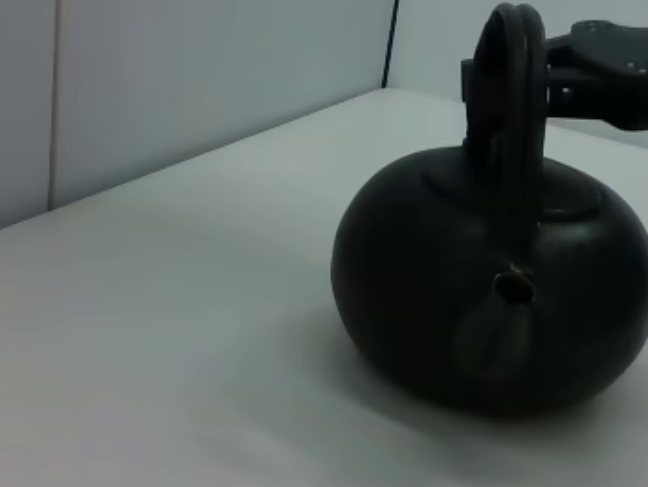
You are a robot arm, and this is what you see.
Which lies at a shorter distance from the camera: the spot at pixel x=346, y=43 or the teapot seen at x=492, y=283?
The teapot seen at x=492, y=283
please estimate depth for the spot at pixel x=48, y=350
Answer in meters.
~0.462 meters
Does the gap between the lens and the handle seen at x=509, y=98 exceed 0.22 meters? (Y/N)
Y
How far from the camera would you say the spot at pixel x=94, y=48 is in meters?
~0.594 meters
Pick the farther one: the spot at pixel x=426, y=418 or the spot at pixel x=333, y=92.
The spot at pixel x=333, y=92
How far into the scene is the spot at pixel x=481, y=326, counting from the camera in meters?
~0.407 meters
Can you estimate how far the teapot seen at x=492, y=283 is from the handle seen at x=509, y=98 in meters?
~0.067 meters
